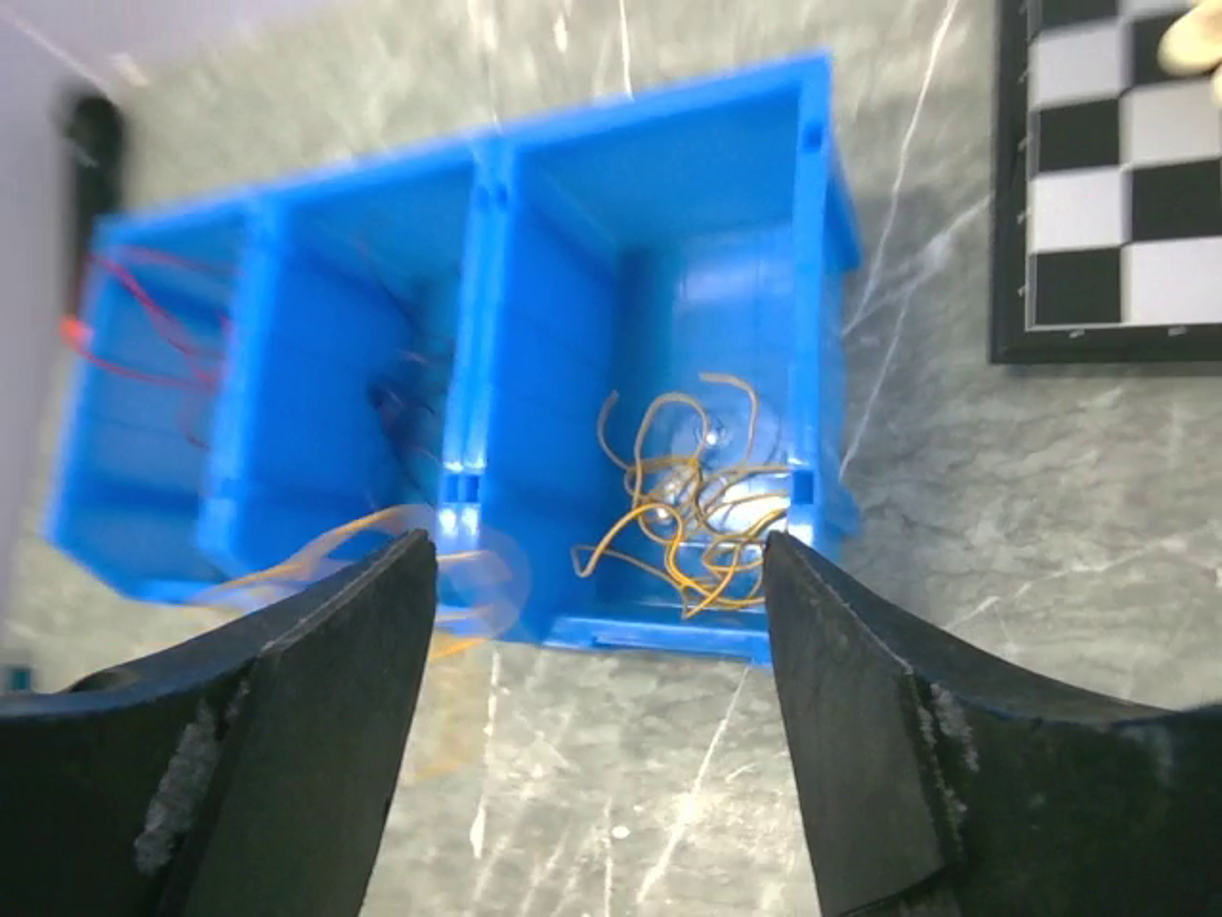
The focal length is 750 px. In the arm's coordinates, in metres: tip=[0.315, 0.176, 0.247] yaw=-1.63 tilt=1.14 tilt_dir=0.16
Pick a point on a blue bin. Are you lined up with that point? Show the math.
Blue bin: at (650, 130)
Spot straight below the gripper: (836, 589)
Error right in the picture ≈ -0.048 m
Error up in the picture ≈ 0.195 m
Picture right, in the arm's axes = (cos(yaw), sin(yaw)) = (cos(-1.63), sin(-1.63)) = (-0.059, -0.998)
Picture up, in the arm's axes = (-sin(yaw), cos(yaw)) = (0.998, -0.059)
Move = error right × picture right + error up × picture up = -0.048 × (-0.059, -0.998) + 0.195 × (0.998, -0.059) = (0.197, 0.036) m
New position = tip + move = (0.315, 0.176) + (0.197, 0.036) = (0.512, 0.212) m
Distance to move = √(0.197² + 0.036²) = 0.200 m
Lined up (within 0.02 m)? 0.200 ≥ 0.02, so no
